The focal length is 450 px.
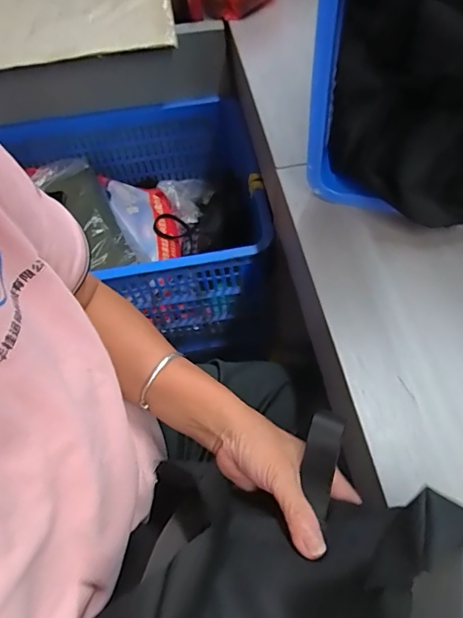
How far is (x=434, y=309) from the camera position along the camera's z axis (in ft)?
1.587

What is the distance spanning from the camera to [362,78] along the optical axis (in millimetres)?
485

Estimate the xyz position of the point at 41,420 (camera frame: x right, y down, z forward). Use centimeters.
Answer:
(-11.7, 6.8, 29.2)

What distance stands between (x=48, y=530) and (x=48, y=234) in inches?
8.06

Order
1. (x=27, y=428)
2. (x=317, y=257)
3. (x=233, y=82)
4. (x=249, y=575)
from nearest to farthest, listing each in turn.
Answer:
(x=27, y=428) → (x=249, y=575) → (x=317, y=257) → (x=233, y=82)

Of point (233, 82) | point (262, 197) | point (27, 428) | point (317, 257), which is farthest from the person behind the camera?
point (233, 82)

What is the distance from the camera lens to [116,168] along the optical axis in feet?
3.301

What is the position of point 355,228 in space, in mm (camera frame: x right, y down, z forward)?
(153, -100, 551)

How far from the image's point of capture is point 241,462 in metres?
0.381

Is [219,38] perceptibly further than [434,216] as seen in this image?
Yes

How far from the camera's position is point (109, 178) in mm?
1004

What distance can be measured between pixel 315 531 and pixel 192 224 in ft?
2.581

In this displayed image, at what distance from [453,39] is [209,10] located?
55.9 cm

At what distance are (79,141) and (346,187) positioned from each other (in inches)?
25.25

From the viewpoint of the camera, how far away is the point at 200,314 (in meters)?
0.888

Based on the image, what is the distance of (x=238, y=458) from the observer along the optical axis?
1.257 ft

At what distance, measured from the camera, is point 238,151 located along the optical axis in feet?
3.237

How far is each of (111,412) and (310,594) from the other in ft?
0.623

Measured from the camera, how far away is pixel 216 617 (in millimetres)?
312

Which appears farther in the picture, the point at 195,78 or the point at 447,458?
the point at 195,78

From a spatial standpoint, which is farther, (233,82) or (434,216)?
(233,82)

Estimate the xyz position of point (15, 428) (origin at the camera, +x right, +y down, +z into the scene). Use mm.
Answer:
(-125, 69, 277)

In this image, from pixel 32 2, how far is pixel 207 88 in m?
0.353
